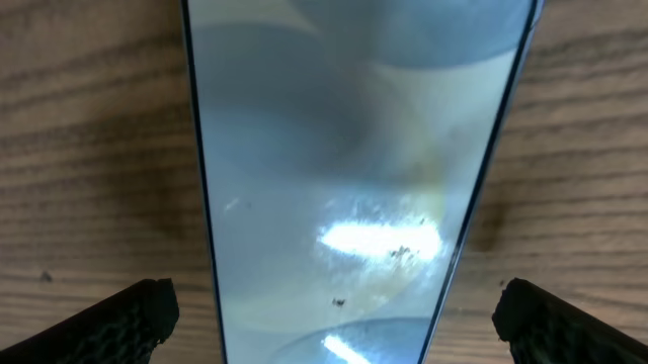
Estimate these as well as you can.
I need to know: is the phone at (334, 152) over 6.6 cm from the camera? Return JSON.

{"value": true}

How much is the distance from the phone at (334, 152) to the spot at pixel (541, 117) (centimetres)? A rough figure will do. Return JSON.

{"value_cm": 6}

How far does the spot at pixel (284, 206) sit from the spot at pixel (259, 60) (centimetres)? A rough figure will do. Return JSON.

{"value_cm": 4}

i need the depth for the spot at pixel (362, 26)
[centimetres] A rough figure will do. Return JSON.

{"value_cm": 7}

Tell me the distance from the viewpoint to the spot at pixel (410, 250). [centimetres] A rough figure will do. Return JSON.

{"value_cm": 10}

